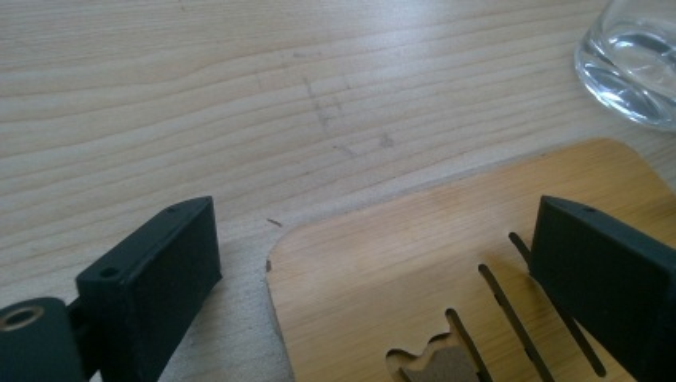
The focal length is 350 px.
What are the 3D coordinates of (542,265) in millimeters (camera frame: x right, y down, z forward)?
(50, 18, 84)

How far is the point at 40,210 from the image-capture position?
0.106 meters

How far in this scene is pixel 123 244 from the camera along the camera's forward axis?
0.065 meters

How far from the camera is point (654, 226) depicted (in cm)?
10.5

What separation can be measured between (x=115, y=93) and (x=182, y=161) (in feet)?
0.141

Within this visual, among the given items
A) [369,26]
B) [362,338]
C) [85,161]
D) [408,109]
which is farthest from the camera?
[369,26]

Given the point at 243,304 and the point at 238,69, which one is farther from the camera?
the point at 238,69

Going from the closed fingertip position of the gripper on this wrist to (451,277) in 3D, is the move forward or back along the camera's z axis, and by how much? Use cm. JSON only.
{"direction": "back", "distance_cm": 1.7}

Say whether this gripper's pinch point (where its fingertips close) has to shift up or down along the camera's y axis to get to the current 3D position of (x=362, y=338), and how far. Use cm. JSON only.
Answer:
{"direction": "down", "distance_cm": 2.9}

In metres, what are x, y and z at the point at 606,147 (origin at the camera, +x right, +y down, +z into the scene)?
(0.100, -0.016, 0.128)

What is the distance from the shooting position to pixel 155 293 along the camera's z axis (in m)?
0.062

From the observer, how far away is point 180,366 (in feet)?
0.294

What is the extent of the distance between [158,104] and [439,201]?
0.109 m

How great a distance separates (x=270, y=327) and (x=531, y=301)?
0.069 metres

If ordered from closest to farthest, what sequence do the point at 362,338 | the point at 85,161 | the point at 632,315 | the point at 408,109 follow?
the point at 632,315 < the point at 362,338 < the point at 85,161 < the point at 408,109

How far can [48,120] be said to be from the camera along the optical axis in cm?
12.2

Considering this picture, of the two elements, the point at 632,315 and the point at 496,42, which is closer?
the point at 632,315

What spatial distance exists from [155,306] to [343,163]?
0.080 meters

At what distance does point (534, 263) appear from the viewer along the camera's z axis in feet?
0.284

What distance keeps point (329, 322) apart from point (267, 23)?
138 mm

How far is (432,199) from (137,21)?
149 millimetres

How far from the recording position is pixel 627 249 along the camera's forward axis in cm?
6.2

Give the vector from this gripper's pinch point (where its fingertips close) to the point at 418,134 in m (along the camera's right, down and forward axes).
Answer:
(0.022, -0.030, 0.024)

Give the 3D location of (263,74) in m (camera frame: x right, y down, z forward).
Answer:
(-0.032, -0.049, 0.145)

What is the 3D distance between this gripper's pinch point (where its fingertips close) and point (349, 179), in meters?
0.017

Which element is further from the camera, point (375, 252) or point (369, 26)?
point (369, 26)

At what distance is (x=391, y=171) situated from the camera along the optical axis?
12.8 cm
